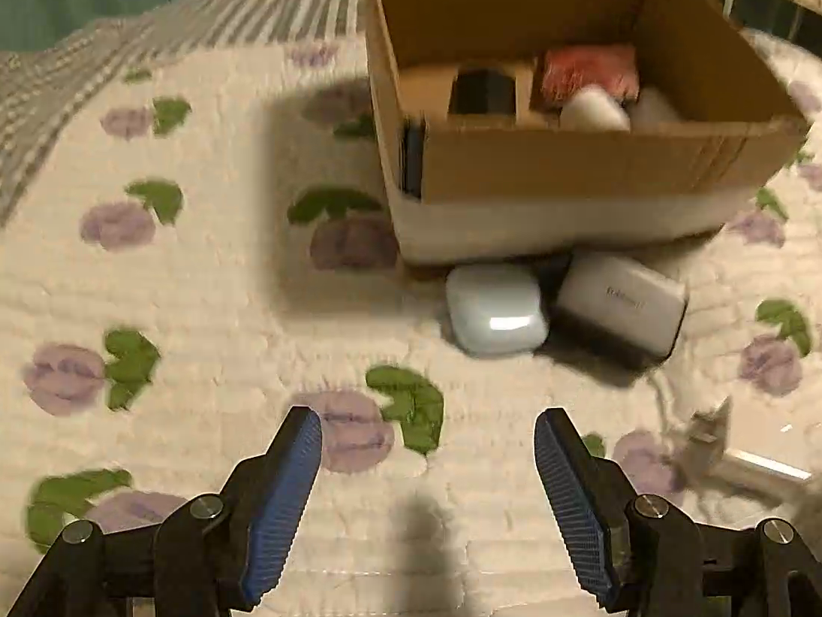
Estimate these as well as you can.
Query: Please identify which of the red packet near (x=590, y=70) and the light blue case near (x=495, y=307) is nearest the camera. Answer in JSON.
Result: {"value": "light blue case"}
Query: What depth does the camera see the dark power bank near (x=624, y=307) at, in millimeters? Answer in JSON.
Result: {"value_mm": 201}
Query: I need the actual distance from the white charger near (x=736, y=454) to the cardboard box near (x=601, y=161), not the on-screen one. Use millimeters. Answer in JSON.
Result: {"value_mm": 139}
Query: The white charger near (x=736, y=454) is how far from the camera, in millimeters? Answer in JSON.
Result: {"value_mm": 161}
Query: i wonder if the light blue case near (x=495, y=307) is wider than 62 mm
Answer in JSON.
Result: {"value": false}
